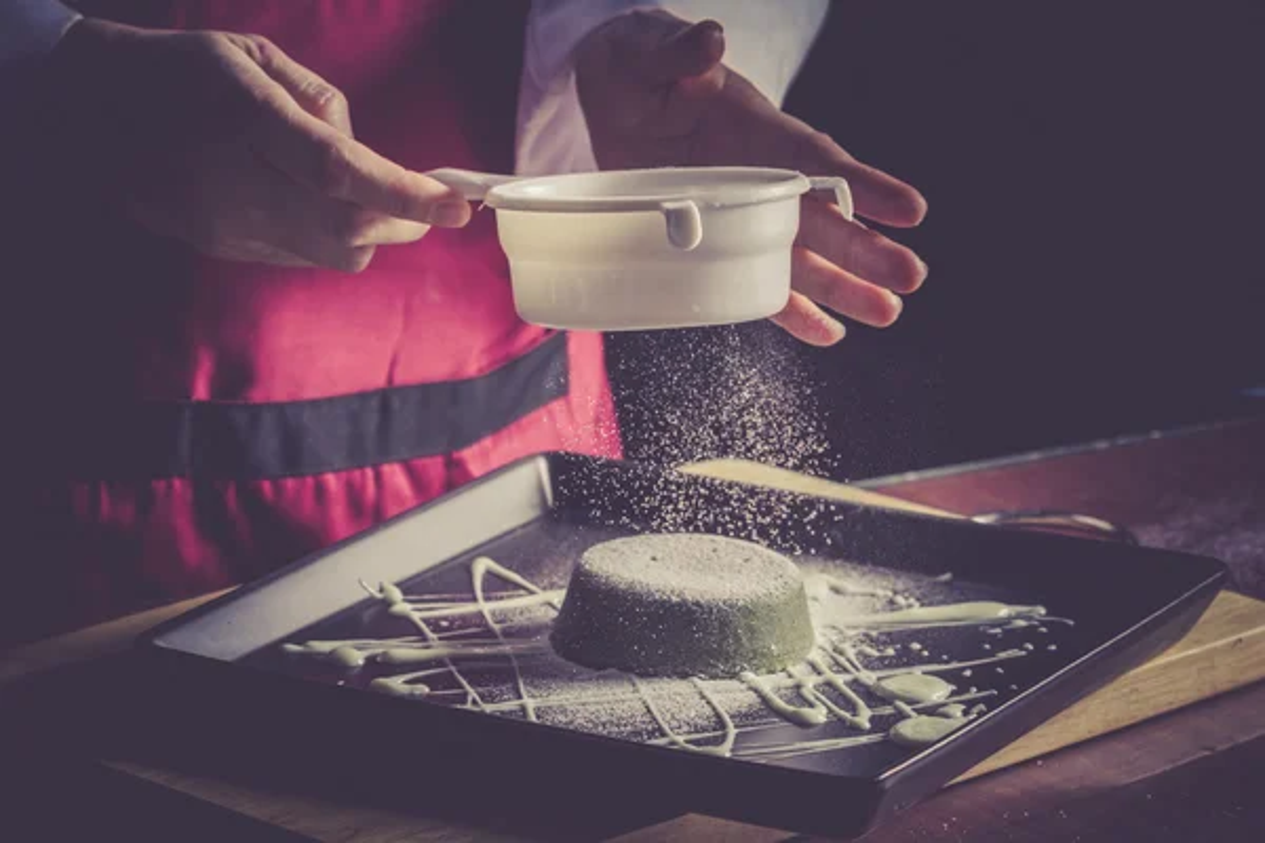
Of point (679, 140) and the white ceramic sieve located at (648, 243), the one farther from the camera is point (679, 140).
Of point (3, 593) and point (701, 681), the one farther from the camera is point (3, 593).
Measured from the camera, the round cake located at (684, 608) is 37.1 in away.
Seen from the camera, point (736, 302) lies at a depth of 34.0 in.
